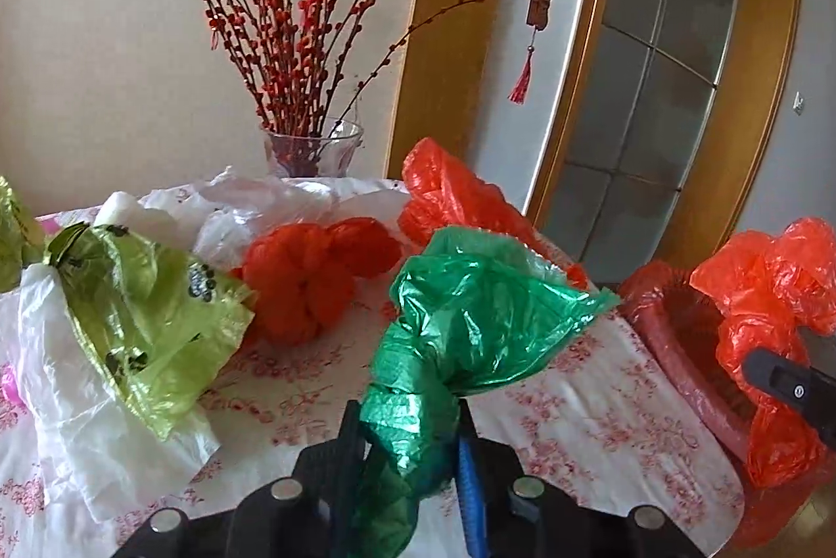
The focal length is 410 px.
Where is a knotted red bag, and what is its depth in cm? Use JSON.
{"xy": [305, 287], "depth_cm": 20.4}
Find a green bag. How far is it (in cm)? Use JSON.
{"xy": [463, 333], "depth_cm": 11.6}
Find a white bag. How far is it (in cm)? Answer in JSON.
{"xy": [69, 431], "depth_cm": 12.4}
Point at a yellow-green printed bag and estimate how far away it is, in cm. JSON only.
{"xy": [148, 320], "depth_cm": 15.4}
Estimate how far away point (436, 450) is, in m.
0.100
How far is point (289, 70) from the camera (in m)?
0.380
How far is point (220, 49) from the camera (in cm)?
56.1
